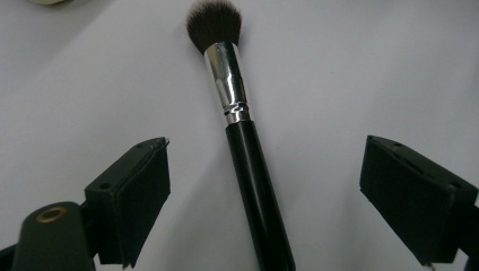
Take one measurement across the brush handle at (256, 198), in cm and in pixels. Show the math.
Real size ≈ 1.5 cm
Opposite edges: (243, 202), (274, 194)
Size in pixels = sqrt((274 - 243)^2 + (202 - 194)^2) = 32 px
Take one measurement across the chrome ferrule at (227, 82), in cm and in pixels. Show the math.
Real size ≈ 1.6 cm
Opposite edges: (214, 85), (242, 80)
Size in pixels = sqrt((242 - 214)^2 + (85 - 80)^2) = 28 px
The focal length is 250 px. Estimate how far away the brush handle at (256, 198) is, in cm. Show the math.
Depth = focal length * real size / size in pixels = 250 * 1.5 / 32 = 11.7 cm
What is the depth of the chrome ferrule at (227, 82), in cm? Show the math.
Depth = focal length * real size / size in pixels = 250 * 1.6 / 28 = 14.3 cm
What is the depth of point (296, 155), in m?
0.138
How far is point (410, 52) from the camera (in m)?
0.156
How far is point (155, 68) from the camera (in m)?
0.159
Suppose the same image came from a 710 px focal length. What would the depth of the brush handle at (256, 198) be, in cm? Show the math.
Depth = focal length * real size / size in pixels = 710 * 1.5 / 32 = 33.3 cm
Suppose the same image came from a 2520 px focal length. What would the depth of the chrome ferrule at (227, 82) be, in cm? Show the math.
Depth = focal length * real size / size in pixels = 2520 * 1.6 / 28 = 144.0 cm
